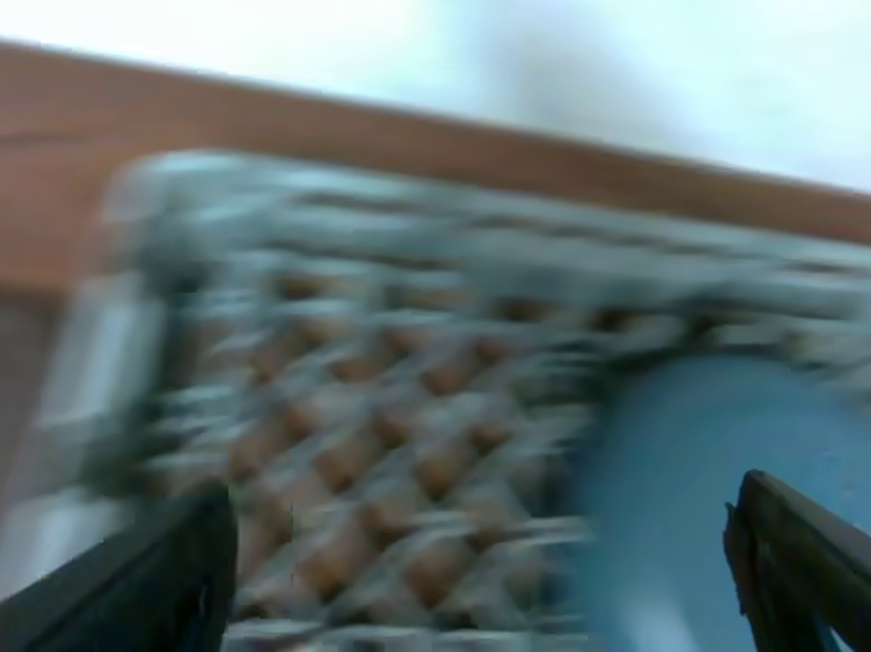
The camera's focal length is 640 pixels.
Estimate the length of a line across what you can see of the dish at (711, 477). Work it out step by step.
True span ≈ 17.6 cm
Edge pixels: (576, 586), (862, 414)
Span in the image = √((862 − 576)² + (586 − 414)²) = 334 px
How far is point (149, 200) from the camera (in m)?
0.297
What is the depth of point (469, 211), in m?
0.329
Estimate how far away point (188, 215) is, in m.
0.312
